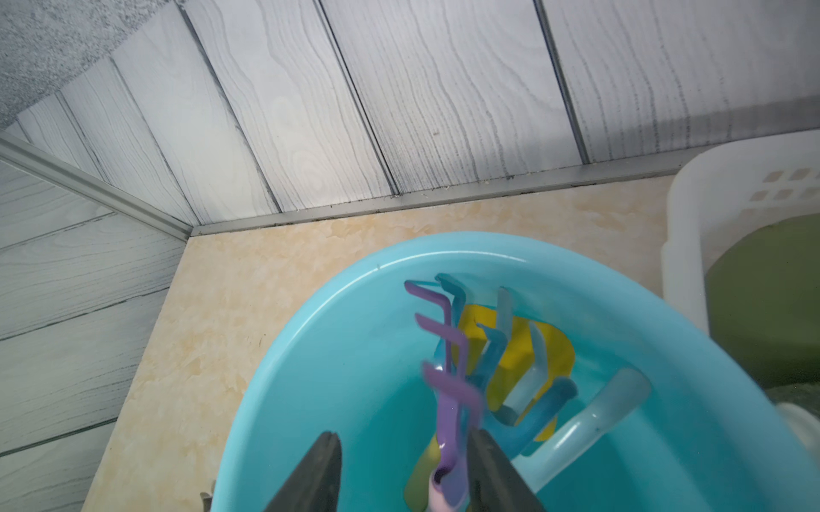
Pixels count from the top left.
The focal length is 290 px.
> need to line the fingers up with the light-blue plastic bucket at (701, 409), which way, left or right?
right
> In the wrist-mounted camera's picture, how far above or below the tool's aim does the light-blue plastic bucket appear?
1.4 cm up
